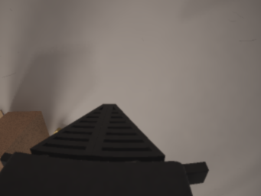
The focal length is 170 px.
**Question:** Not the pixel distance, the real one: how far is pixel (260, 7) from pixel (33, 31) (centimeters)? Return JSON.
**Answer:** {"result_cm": 28.0}

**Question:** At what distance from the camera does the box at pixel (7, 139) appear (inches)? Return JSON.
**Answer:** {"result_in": 5.5}

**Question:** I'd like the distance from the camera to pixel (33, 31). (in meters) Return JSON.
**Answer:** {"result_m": 0.161}

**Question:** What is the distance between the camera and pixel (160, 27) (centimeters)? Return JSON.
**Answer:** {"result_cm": 16.2}

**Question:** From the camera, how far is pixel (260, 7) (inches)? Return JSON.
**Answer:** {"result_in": 5.7}

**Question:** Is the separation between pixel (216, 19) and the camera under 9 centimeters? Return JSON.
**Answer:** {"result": false}

